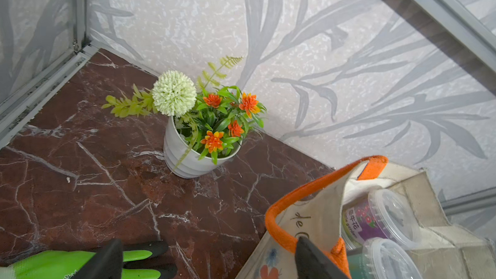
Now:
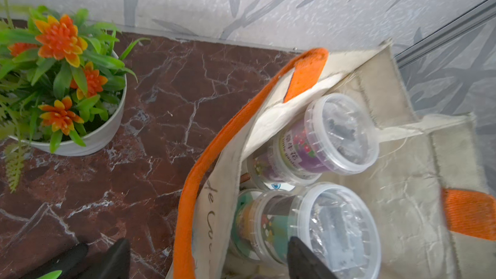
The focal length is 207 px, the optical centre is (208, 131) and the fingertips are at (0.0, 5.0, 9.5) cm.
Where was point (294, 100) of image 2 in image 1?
[362, 183]
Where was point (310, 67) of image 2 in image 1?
[377, 164]
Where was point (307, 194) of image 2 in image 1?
[373, 242]
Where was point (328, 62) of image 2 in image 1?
[385, 167]
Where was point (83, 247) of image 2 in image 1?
[166, 245]
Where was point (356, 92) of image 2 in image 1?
[403, 196]
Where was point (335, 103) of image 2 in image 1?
[388, 197]
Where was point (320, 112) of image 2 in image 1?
[380, 197]
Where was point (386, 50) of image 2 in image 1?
[424, 173]
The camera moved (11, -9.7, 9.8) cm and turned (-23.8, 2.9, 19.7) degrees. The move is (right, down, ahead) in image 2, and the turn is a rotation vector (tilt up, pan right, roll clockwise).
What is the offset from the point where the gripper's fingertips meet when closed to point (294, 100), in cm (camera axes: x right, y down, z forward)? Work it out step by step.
In image 1: (362, 183)
Lens distortion: small, but non-square pixels can throw off triangulation
Depth by eye ≈ 18.0 cm
Right of the camera ≈ 7.5 cm
Down from the camera ≈ -2.5 cm
Offset = (right, down, depth) - fingertips = (7.5, -2.5, 18.0) - (0.0, 5.0, 9.5) = (7.5, -7.5, 8.5) cm
Between the fingers? no
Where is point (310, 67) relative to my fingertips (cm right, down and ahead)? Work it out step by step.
In image 1: (377, 164)
Lens distortion: small
Corrected for the turn = (377, 164) rotated by (23.8, -2.9, -19.7) degrees = (359, 18)
Shift in x = 359 - 310 = 49 px
Pixels from centre = 359 - 208 = 151 px
Depth = (focal length * move right - pixels from centre * move ahead) / shift = (207 * 11 - 151 * 9.8) / 49 = (2277 - 1479.8) / 49 = 797.2 / 49 = 16.3 cm
Right of the camera ≈ 8.1 cm
Down from the camera ≈ -4.7 cm
Offset = (right, down, depth) - fingertips = (8.1, -4.7, 16.3) - (0.0, 5.0, 9.5) = (8.1, -9.7, 6.8) cm
Between the fingers? no
